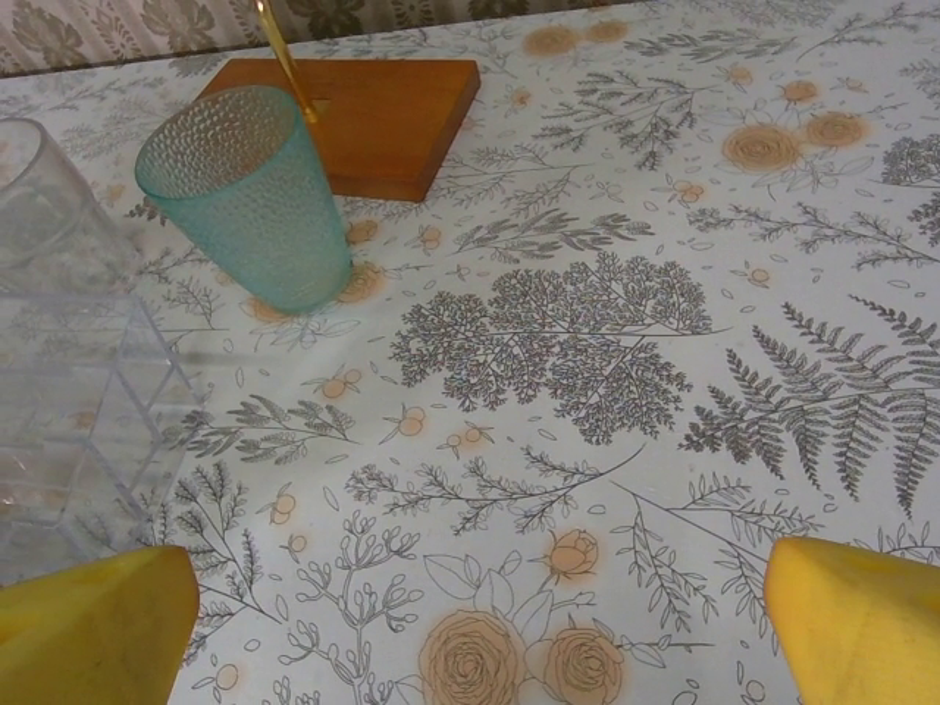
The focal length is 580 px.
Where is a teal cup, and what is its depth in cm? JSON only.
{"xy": [251, 200], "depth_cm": 24.0}
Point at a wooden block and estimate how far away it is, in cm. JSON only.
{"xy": [375, 118], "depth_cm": 37.6}
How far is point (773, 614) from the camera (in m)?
0.093
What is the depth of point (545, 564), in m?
0.226
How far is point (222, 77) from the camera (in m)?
0.444
